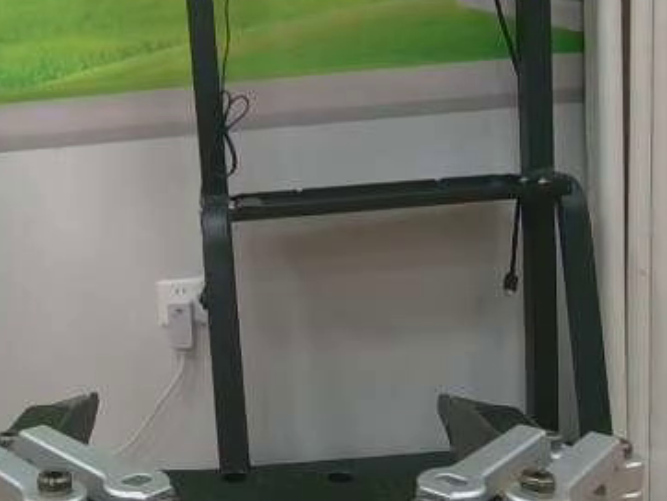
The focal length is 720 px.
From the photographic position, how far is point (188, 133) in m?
1.25

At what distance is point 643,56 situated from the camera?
1164mm

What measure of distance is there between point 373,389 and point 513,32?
2.221ft

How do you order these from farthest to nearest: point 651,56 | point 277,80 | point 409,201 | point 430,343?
1. point 430,343
2. point 277,80
3. point 651,56
4. point 409,201

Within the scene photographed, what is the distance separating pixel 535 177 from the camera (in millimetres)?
1107

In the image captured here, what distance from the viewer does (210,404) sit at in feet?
4.40

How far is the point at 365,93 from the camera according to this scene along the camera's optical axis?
127.4 cm

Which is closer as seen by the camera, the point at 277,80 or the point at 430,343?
the point at 277,80

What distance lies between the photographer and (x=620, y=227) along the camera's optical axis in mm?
1211

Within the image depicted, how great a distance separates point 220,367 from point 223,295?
0.10m

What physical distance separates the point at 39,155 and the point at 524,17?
84.5 cm

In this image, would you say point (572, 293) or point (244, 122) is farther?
point (244, 122)

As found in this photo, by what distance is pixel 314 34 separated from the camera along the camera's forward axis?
49.17 inches

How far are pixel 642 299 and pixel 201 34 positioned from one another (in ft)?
2.66

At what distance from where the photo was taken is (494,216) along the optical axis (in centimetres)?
132.4

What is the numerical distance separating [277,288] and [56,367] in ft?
1.45

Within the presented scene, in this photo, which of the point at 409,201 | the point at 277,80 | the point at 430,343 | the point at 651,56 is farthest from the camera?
the point at 430,343

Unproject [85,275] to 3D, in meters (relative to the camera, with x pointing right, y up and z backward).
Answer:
(-0.455, -0.046, -1.281)

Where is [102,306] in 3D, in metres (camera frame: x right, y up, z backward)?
(-0.427, -0.104, -1.294)

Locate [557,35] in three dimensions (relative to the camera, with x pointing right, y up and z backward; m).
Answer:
(0.377, 0.367, -1.289)

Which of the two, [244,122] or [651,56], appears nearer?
[651,56]

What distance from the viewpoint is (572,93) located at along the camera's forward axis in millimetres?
1309

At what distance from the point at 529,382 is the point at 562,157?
0.39 metres
